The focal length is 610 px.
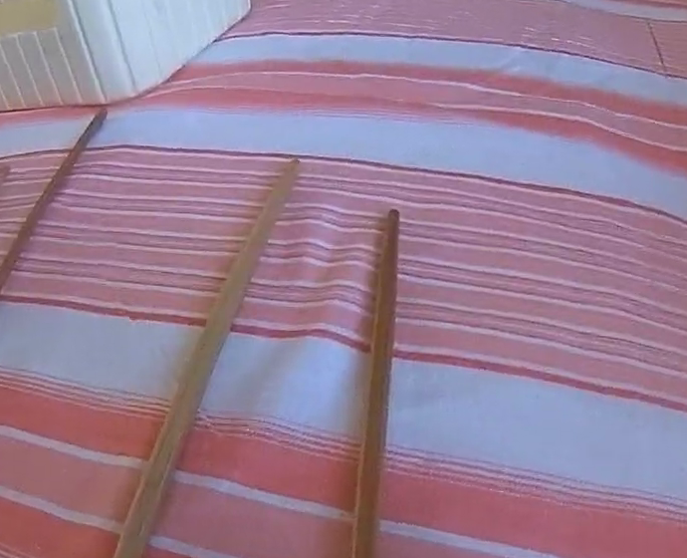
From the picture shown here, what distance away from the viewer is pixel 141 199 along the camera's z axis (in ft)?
0.715

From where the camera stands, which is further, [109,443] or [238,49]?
[238,49]

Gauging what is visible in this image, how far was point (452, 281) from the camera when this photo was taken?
174 millimetres

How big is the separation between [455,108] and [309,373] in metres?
0.136

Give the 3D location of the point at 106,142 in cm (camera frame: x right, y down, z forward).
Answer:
(-10.2, -6.4, 25.1)

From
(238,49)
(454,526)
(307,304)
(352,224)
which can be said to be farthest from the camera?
(238,49)

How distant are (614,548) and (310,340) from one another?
9.3cm

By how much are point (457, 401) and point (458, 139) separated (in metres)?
0.114

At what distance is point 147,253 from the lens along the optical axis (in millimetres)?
198

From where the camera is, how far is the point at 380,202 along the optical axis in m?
0.201

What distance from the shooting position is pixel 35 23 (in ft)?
0.823

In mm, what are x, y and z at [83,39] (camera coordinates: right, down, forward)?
(-119, -118, 252)

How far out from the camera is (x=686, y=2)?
33.9cm

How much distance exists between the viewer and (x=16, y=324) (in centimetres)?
18.3

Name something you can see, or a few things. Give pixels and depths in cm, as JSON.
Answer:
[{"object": "striped tablecloth", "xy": [616, 360], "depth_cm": 14.9}]

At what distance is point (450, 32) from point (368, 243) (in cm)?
16.1

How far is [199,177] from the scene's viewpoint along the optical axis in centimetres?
22.2

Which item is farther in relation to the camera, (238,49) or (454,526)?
(238,49)
